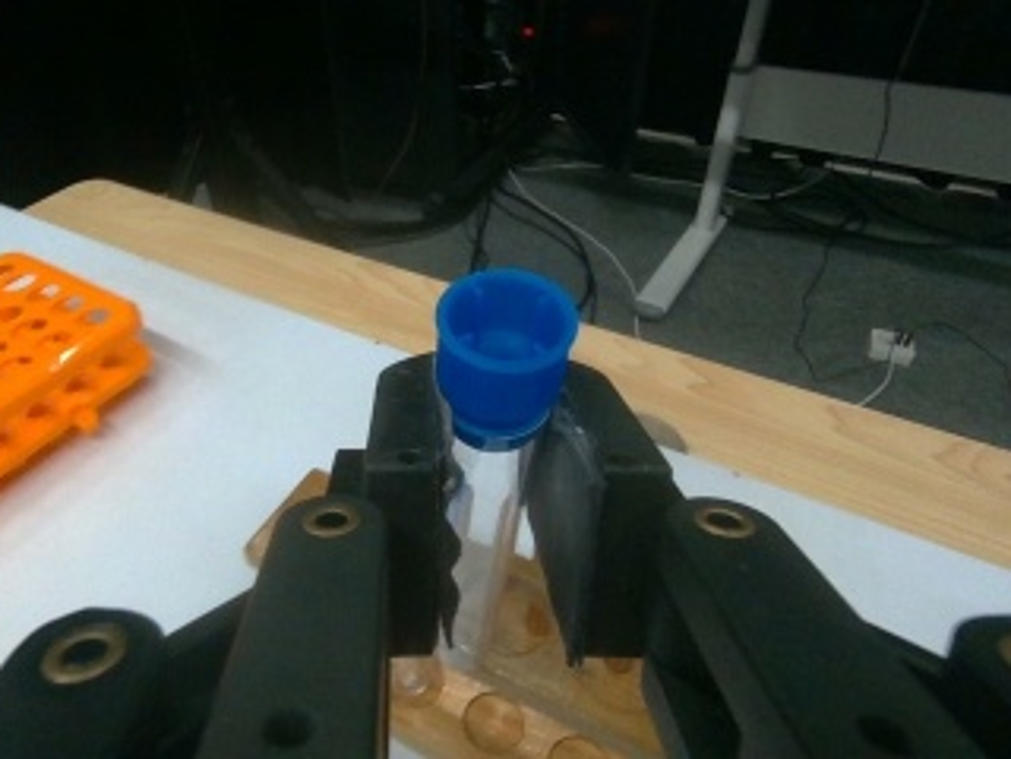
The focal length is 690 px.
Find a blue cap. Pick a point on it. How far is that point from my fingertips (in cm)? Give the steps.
Where the fingertips would meet: pixel (473, 418), depth ≈ 11.2 cm
Blue cap: pixel (507, 314), depth ≈ 8.1 cm
Forward = object depth - fingertip depth = 8.1 - 11.2 = -3.1 cm
Right of the fingertips ≈ 0.2 cm
Down from the fingertips ≈ -1.4 cm
Distance = sqrt(forward^2 + right^2 + down^2) = sqrt((-3.1)^2 + 0.2^2 + (-1.4)^2) = 3.4 cm
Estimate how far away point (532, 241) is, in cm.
169.3
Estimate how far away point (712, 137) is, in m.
1.956
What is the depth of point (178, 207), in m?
0.587
